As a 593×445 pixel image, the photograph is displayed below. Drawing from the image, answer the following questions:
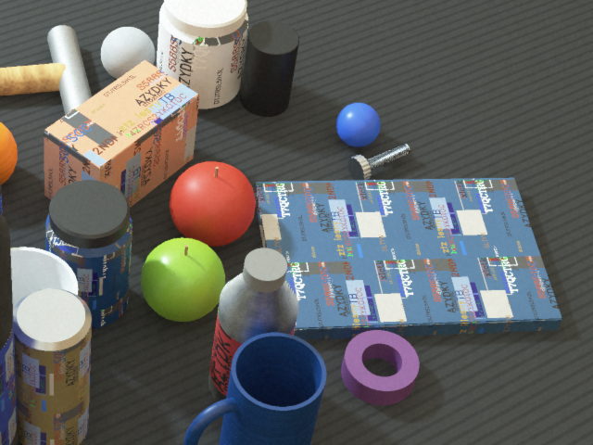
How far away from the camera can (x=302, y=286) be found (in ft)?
3.649

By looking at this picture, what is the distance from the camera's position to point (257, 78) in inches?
48.46

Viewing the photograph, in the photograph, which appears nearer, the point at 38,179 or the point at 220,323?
the point at 220,323

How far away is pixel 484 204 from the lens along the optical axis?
120.2 centimetres

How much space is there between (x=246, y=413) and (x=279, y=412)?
0.027 m

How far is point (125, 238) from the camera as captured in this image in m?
1.019

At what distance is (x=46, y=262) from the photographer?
1018 millimetres

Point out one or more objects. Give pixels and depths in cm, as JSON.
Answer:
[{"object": "book", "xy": [408, 256], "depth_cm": 114.9}]

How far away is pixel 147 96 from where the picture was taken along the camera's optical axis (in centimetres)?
114.7

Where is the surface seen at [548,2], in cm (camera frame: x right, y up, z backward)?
(26.4, 23.0, -143.5)

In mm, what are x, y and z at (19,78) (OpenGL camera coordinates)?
(-246, 128, -1222)

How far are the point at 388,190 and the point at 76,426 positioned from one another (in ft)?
1.206

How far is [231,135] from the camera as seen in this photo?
4.070 ft

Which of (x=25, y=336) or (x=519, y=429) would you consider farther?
(x=519, y=429)

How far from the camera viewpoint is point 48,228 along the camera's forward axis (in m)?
1.016

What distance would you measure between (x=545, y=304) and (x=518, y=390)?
0.278 feet

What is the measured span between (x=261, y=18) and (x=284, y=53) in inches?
6.29

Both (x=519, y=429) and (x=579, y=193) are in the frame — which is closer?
(x=519, y=429)
